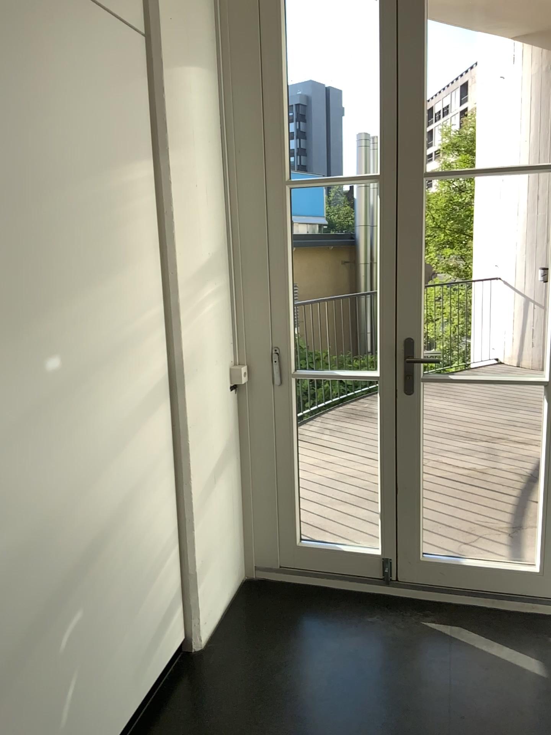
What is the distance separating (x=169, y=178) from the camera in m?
2.02

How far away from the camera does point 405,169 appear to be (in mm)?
2322

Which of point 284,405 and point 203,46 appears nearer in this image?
point 203,46

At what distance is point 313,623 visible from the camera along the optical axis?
2.46m

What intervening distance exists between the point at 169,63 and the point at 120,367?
3.36ft

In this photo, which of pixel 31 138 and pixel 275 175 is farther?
pixel 275 175

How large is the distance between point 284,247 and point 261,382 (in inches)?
22.8

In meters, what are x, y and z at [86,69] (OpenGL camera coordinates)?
(-0.50, 0.78, -1.61)

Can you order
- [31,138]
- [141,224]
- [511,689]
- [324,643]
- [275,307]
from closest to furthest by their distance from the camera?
[31,138], [141,224], [511,689], [324,643], [275,307]

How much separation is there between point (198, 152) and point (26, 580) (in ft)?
5.13

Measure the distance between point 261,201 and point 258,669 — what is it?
177 centimetres

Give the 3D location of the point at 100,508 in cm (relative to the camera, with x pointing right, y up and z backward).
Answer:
(-49, -40, -171)

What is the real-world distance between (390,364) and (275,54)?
4.26 feet

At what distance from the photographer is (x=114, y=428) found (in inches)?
69.9

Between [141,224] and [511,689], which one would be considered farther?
[511,689]

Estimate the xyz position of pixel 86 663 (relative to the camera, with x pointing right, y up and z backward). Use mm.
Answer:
(-513, -802, -1648)

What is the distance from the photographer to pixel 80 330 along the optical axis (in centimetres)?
159

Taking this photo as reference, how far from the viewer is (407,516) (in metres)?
2.57

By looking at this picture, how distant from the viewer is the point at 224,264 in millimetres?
2510

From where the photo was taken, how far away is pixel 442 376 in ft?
7.95

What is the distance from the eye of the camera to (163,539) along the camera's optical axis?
6.95 ft

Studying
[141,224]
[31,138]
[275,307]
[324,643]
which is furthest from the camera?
[275,307]

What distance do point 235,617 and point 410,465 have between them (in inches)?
37.8
